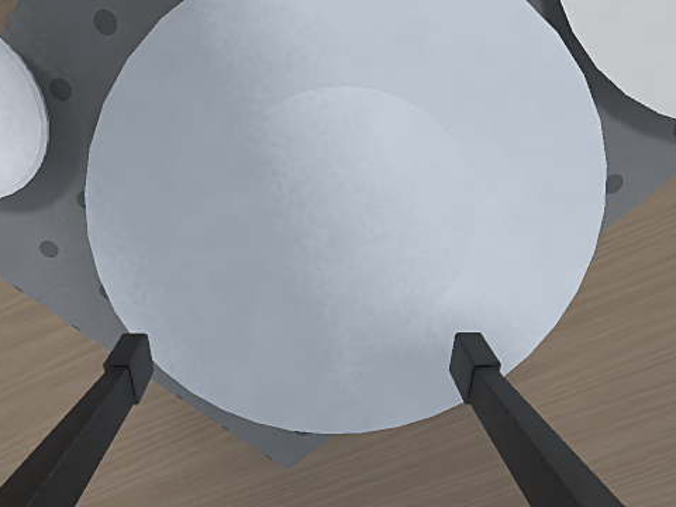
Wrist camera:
Prompt: Give me the range from the camera to the plate at (342, 200). Measure in centimeters. Return JSON.
Response: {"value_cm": 23.4}

Prompt: I'd like the distance from the camera to the point at (665, 292). Measure in centimeters. Return JSON.
Response: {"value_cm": 28.0}

Prompt: What's the depth of the point at (193, 403) in this frame? Measure in centimeters. Return JSON.
Response: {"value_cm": 28.6}

Prompt: Is the gap between the camera and the point at (452, 76) smaller than 32 centimeters? Return JSON.
Response: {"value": true}

Prompt: Give the depth of the point at (119, 471) relative to the camera. Measure in centimeters. Return JSON.
Response: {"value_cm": 30.7}

Prompt: Work out which of the point at (382, 347) and the point at (349, 504) is closer to the camera. Return JSON.
Response: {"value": "point at (382, 347)"}

Prompt: What's the depth of the point at (438, 440) in this frame? Measure in centimeters. Return JSON.
Response: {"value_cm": 31.6}

Prompt: What's the spatial distance between the point at (119, 471) and the plate at (342, 200)? Measure in centimeters. Return JSON.
Response: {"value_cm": 26.2}

